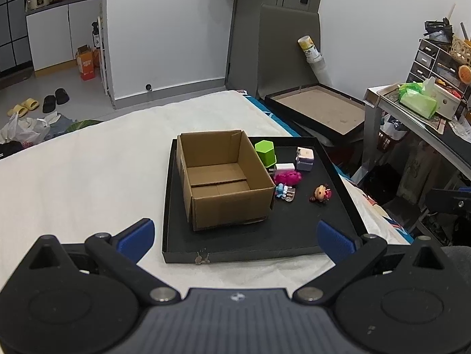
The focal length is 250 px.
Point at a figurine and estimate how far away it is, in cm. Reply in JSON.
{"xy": [322, 193], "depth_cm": 53.4}
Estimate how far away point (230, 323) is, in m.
0.049
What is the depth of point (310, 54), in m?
1.039
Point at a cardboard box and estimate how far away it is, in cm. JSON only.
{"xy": [234, 178], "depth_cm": 57.3}
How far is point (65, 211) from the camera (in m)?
0.454
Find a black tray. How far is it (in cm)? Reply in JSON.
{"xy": [287, 233], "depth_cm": 48.6}
